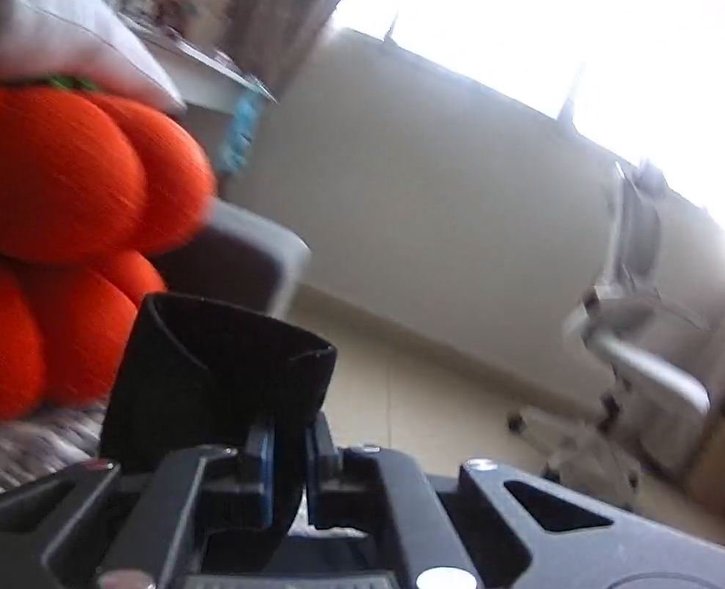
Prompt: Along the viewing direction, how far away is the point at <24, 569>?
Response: 5.3 cm

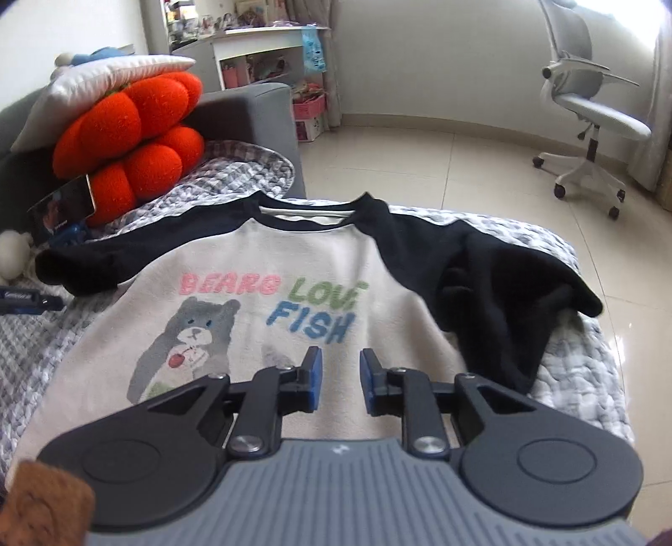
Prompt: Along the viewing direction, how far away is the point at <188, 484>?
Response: 4.2 cm

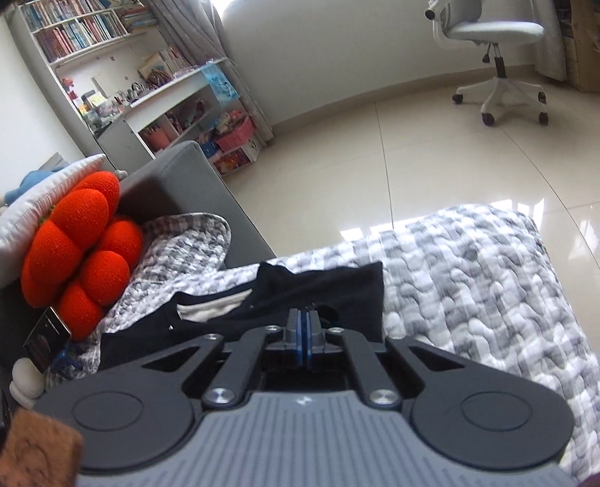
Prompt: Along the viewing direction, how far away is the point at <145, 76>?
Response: 137.8 cm

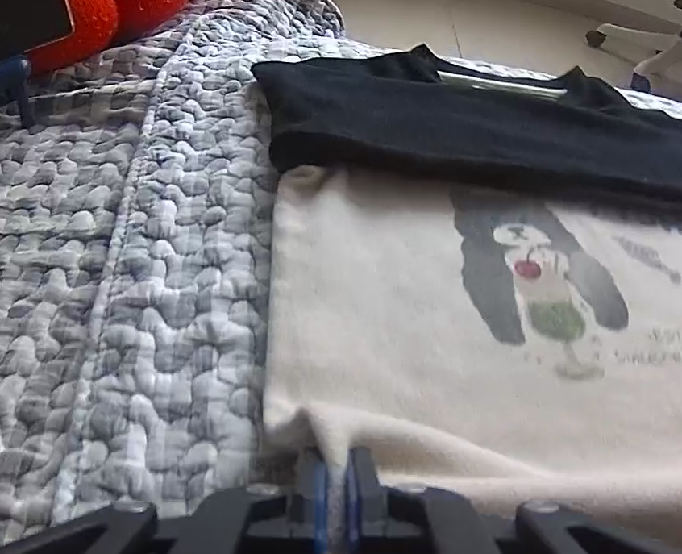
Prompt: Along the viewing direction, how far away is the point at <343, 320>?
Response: 27.7 cm

